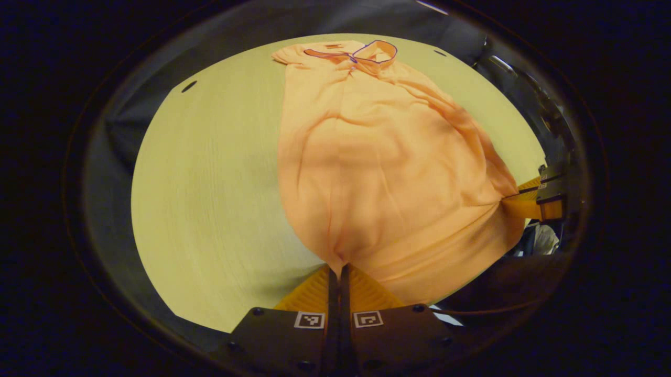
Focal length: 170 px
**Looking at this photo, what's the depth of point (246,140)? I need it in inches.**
~6.8 in

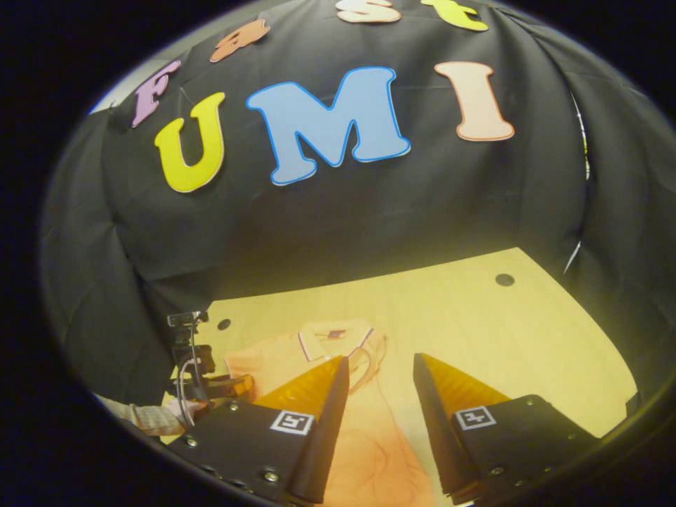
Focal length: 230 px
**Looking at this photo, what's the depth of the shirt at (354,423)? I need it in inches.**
~10.6 in

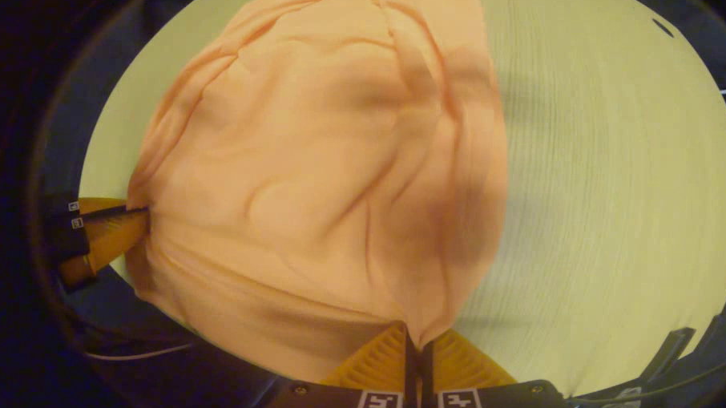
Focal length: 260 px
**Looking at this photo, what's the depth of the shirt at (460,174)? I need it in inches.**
~4.6 in

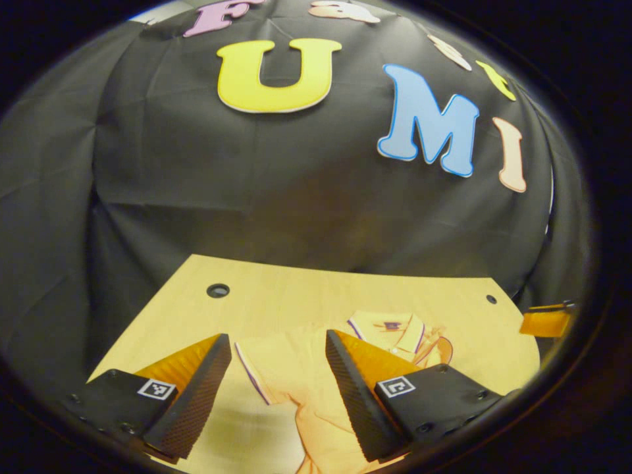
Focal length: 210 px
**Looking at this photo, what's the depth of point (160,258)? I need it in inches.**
~22.8 in

